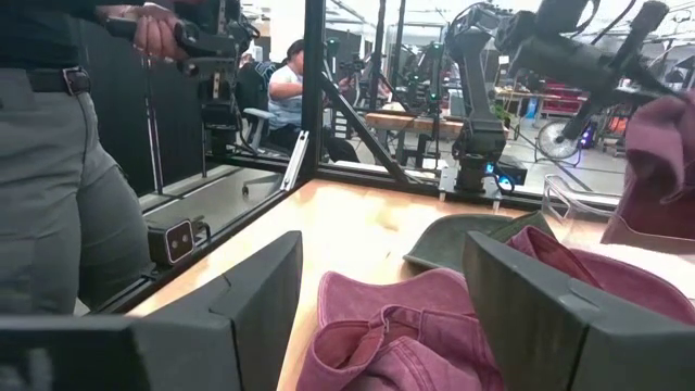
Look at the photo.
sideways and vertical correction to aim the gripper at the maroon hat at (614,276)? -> 0.297 m right and 0.170 m down.
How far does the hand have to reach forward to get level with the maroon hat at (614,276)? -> 0.247 m.
